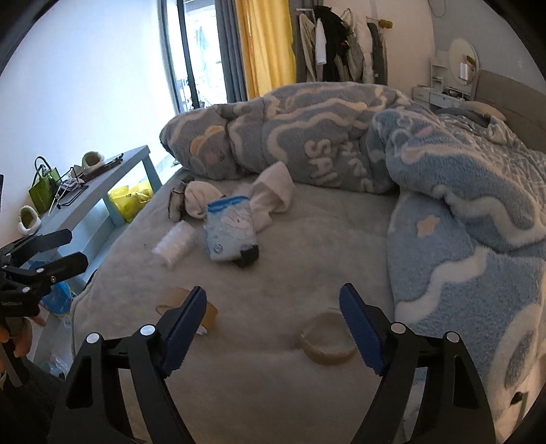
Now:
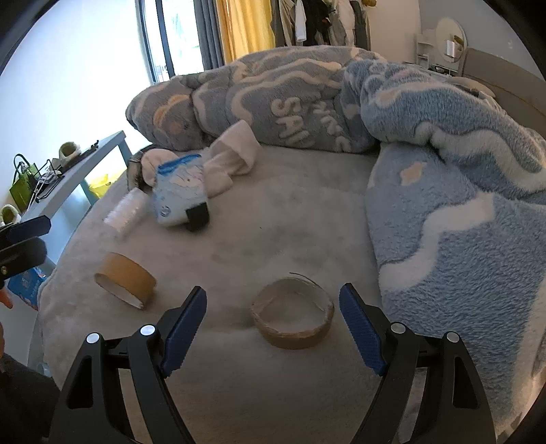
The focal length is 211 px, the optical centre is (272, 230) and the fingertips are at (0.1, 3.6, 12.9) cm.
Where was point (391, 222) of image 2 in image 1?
[406, 268]
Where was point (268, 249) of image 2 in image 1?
[308, 287]
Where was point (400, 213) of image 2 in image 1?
[414, 261]
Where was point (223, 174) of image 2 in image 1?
[264, 213]
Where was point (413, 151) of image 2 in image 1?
[428, 202]
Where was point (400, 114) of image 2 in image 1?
[421, 173]
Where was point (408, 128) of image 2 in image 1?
[427, 186]
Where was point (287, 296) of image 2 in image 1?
[326, 326]
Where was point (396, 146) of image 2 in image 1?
[414, 194]
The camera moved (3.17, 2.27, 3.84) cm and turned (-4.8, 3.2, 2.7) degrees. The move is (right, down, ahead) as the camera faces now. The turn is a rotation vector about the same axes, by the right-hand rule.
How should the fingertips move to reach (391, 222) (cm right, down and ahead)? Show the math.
In image 1: (406, 268)
Lens distortion: too large to triangulate
Depth by eye ≈ 14.5 cm
Right of the camera ≈ 9.3 cm
Down from the camera ≈ -0.6 cm
From the fingertips = (right, down, depth) - fingertips = (9.3, -0.6, 14.5) - (0.1, 3.6, 12.9) = (9.2, -4.2, 1.6) cm
Between the fingers? no
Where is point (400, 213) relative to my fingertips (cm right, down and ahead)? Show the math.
In image 1: (414, 261)
Lens distortion: too large to triangulate
Depth by eye ≈ 13.9 cm
Right of the camera ≈ 9.8 cm
Down from the camera ≈ -1.3 cm
From the fingertips = (right, down, depth) - fingertips = (9.8, -1.3, 13.9) - (0.1, 3.6, 12.9) = (9.7, -4.9, 1.0) cm
Between the fingers? no
